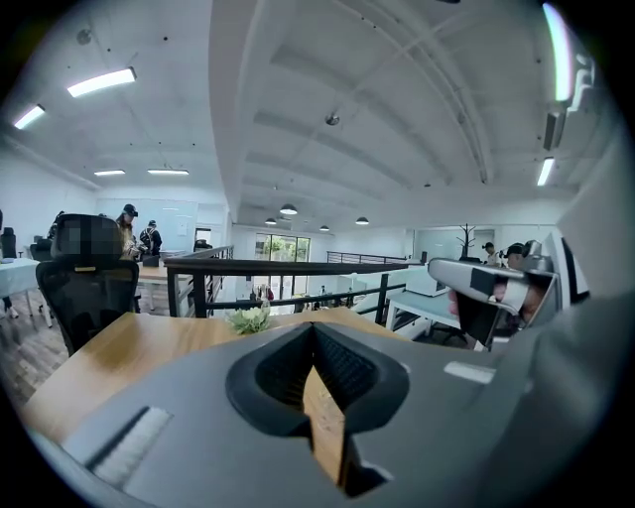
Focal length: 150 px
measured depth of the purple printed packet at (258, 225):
purple printed packet not visible
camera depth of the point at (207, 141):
8.9 feet
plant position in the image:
(247, 317)
